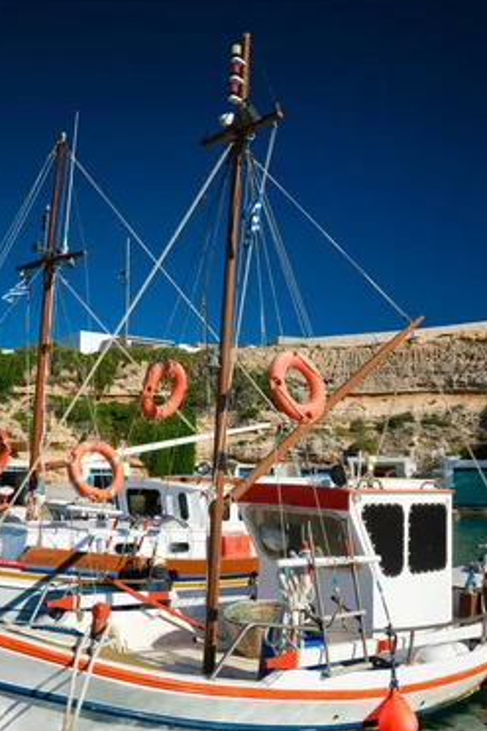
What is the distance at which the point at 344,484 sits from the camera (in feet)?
35.1

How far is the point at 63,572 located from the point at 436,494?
784cm

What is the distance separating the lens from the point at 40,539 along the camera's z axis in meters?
15.4

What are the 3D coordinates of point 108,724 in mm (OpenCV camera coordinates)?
(-1511, 4050, 7602)

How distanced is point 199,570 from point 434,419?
62334 millimetres

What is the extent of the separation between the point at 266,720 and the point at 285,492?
138 inches

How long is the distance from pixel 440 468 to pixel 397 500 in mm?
57325

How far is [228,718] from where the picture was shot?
26.5ft

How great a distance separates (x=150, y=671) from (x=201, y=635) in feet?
12.3

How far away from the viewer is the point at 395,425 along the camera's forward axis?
74489 millimetres

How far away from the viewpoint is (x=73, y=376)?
54.0 metres

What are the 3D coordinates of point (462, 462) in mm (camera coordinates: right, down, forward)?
(18612, 8468, 61786)

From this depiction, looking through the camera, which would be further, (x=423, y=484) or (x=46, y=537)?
(x=46, y=537)

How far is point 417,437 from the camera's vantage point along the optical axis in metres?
71.4

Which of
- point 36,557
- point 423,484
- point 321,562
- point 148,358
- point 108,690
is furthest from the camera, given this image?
point 148,358

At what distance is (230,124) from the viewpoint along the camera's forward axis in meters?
10.3

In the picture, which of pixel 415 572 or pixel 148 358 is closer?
pixel 415 572

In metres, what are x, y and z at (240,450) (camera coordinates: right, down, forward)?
(-0.31, 7.99, 65.32)

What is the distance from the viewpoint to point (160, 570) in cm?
1534

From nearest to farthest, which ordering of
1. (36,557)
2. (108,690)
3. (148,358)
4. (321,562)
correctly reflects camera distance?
(108,690) → (321,562) → (36,557) → (148,358)

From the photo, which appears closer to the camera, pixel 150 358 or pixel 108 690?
pixel 108 690

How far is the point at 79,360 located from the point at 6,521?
39730 millimetres

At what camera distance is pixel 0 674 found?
713 cm
